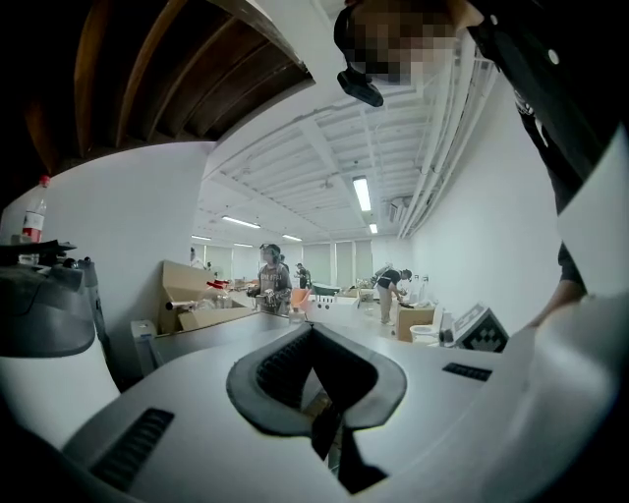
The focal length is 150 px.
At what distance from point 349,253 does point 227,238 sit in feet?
12.812

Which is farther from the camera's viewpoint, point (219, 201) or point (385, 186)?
point (219, 201)

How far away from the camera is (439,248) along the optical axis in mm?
2306

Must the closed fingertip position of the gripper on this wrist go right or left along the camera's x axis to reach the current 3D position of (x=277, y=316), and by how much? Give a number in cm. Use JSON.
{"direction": "left", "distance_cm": 19.5}

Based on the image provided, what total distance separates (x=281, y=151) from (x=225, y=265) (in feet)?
13.591

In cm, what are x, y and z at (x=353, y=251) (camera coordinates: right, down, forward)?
(127.7, -1.9, 445.6)

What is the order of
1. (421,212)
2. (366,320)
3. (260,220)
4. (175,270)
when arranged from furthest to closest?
(260,220) → (366,320) → (421,212) → (175,270)

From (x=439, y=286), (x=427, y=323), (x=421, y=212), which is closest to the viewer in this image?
(x=427, y=323)

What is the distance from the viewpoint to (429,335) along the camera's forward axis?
165.0 centimetres

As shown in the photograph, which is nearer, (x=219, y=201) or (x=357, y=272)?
(x=219, y=201)

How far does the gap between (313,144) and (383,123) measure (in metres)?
0.840

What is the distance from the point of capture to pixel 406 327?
2.215m

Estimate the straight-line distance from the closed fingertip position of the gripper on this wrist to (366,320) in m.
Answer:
4.004

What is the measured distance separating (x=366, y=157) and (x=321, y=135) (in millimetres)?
773

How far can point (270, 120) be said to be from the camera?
1.046m

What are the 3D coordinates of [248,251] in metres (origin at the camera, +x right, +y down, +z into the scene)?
(-2.125, -0.021, 4.714)

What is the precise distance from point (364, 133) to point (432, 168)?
98.5cm

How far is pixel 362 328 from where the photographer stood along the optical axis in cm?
302.8

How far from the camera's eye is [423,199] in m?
2.111

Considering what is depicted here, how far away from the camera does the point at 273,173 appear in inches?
88.18

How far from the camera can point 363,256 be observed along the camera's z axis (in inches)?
170.58

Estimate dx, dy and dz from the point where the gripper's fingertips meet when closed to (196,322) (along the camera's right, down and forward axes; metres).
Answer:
(-0.586, 0.303, 0.477)

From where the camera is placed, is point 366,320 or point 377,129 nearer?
point 377,129

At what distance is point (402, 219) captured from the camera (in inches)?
137.37

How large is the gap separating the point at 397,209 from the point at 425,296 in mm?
2204

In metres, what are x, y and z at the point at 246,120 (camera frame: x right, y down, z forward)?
(-0.622, -1.248, 1.059)

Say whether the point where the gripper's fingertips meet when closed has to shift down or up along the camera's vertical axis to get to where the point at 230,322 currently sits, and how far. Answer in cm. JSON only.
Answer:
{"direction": "down", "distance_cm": 29.1}
